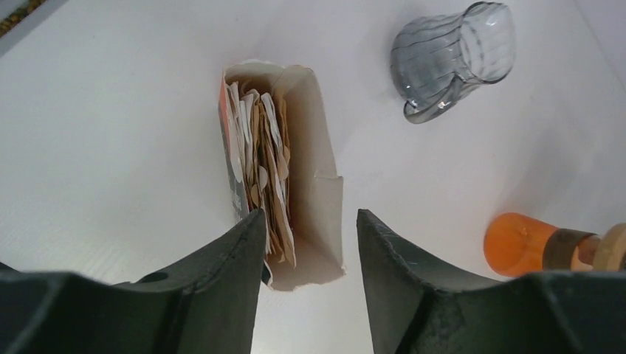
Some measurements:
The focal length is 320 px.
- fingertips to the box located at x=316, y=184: 0.08 m.
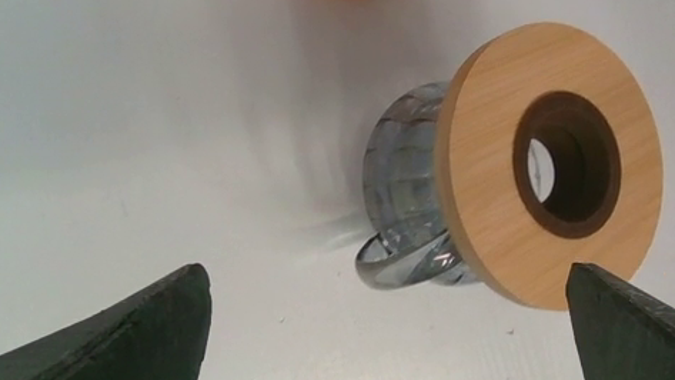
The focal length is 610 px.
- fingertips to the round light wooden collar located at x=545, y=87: 0.14 m.
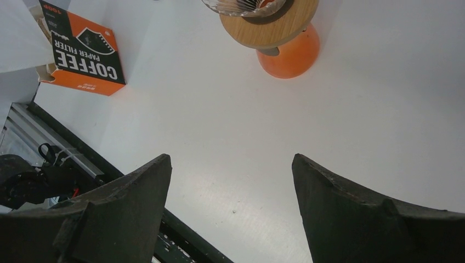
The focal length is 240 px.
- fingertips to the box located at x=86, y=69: 0.38 m.
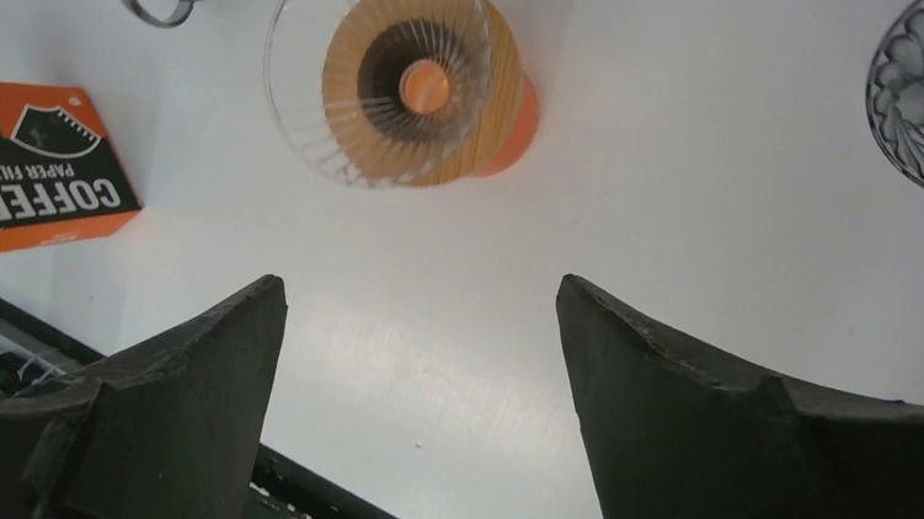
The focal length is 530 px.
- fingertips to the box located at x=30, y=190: 0.40 m.
